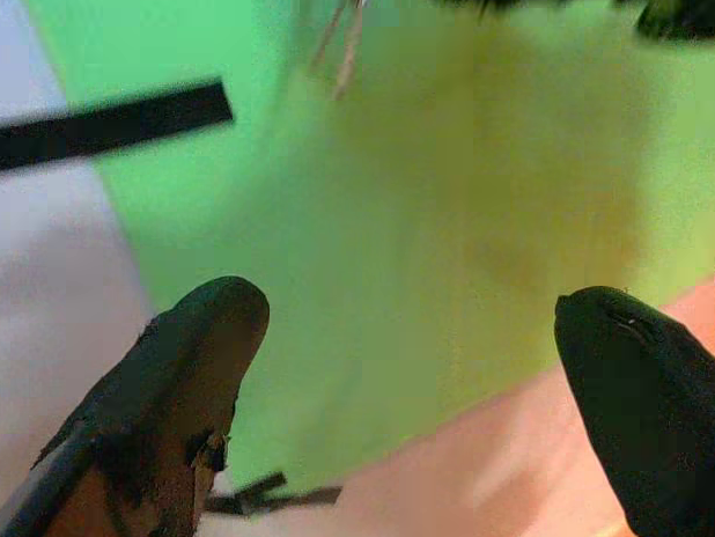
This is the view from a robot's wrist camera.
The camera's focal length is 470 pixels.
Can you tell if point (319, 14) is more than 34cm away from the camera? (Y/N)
N.
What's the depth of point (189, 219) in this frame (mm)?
Approximately 186mm.
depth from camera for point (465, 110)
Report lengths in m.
Approximately 0.218m.
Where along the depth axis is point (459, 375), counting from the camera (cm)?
Approximately 32.0cm.
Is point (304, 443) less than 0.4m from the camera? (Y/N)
Y.
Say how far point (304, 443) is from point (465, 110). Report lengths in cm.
Approximately 20.4cm.
